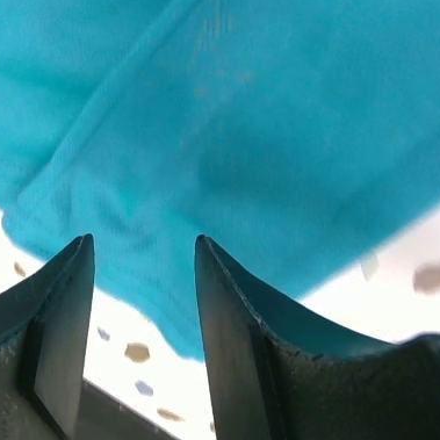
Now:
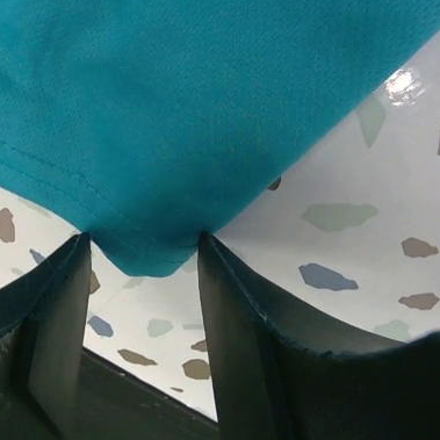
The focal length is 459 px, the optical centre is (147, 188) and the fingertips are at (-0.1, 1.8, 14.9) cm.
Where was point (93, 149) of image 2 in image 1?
[168, 266]
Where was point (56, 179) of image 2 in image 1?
[139, 286]
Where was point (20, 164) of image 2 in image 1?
[114, 274]
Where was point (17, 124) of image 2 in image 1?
[119, 249]
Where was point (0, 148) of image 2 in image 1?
[104, 263]
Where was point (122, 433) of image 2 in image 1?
out of view
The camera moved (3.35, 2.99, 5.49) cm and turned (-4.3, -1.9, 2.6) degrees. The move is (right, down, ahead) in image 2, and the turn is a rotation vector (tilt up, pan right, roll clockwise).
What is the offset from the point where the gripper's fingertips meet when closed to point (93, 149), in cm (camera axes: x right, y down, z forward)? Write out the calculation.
Match in image 1: (168, 266)
Lens distortion: small
Without the rotation = (168, 266) rotated by (4.3, 1.9, -2.6) degrees = (186, 230)
Disparity in x = 186 - 93 = 93 px
Pixels from centre = 186 - 147 = 39 px
Depth = (focal length · move right - pixels from centre · move ahead) / disparity = (459 · 3.35 - 39 · 5.49) / 93 = (1537.65 - 214.11) / 93 = 1323.54 / 93 = 14.2 cm
Right of the camera = (x - centre x) · depth / focal length = (93 - 147) · 14.2 / 459 = -1.7 cm
Down from the camera = (y - centre y) · depth / focal length = (149 - 188) · 14.2 / 459 = -1.2 cm
Offset = (right, down, depth) - fingertips = (-1.7, -1.2, 14.2) - (-0.1, 1.8, 14.9) = (-1.6, -3.0, -0.7) cm
Would closing now pinch that exact spot? no
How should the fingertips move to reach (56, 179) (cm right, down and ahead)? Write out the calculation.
Match in image 1: (139, 286)
Lens distortion: small
Without the rotation = (139, 286) rotated by (4.3, 1.9, -2.6) degrees = (158, 250)
Disparity in x = 158 - 56 = 102 px
Pixels from centre = 158 - 147 = 11 px
Depth = (focal length · move right - pixels from centre · move ahead) / disparity = (459 · 3.35 - 11 · 5.49) / 102 = (1537.65 - 60.39) / 102 = 1477.26 / 102 = 14.5 cm
Right of the camera = (x - centre x) · depth / focal length = (56 - 147) · 14.5 / 459 = -2.9 cm
Down from the camera = (y - centre y) · depth / focal length = (179 - 188) · 14.5 / 459 = -0.3 cm
Offset = (right, down, depth) - fingertips = (-2.9, -0.3, 14.5) - (-0.1, 1.8, 14.9) = (-2.8, -2.1, -0.4) cm
Would closing now pinch that exact spot? maybe
